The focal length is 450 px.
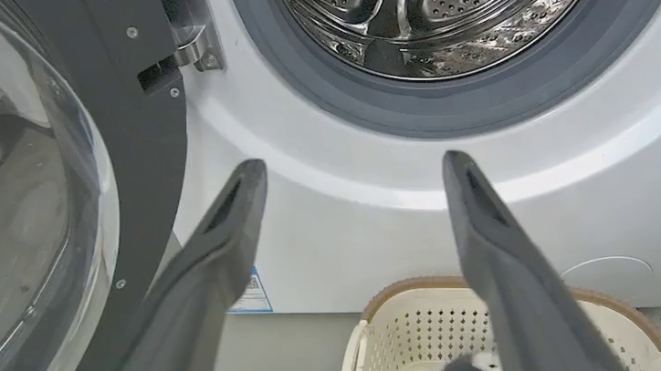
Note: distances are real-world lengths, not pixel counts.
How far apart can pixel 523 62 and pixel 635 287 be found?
32.1 cm

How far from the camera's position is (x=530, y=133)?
407 millimetres

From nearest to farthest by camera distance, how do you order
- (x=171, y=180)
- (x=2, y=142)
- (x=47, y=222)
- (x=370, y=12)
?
(x=2, y=142) → (x=47, y=222) → (x=171, y=180) → (x=370, y=12)

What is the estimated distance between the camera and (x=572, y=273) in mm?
514

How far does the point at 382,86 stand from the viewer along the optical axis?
1.505 feet

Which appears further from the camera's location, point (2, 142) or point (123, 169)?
point (123, 169)

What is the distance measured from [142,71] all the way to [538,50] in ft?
1.15

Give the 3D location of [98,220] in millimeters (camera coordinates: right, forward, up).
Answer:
(-137, 271, -20)

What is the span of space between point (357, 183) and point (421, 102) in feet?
0.35

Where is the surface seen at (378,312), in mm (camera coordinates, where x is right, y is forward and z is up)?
(50, 488, -133)

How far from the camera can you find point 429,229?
484mm

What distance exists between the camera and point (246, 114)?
1.385ft

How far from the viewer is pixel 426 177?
17.89 inches

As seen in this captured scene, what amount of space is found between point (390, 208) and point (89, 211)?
0.28m

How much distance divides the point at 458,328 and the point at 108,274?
1.315 ft

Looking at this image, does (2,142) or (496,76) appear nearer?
(2,142)

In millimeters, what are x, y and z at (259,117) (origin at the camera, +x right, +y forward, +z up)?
(-68, 423, 65)

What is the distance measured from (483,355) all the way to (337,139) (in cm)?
28.7

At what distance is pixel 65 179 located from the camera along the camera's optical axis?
29.2 cm

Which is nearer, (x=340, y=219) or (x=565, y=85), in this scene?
(x=565, y=85)

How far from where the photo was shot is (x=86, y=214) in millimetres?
287

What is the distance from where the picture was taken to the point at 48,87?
261 mm

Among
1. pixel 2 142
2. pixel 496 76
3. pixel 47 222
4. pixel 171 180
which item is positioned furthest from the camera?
pixel 496 76
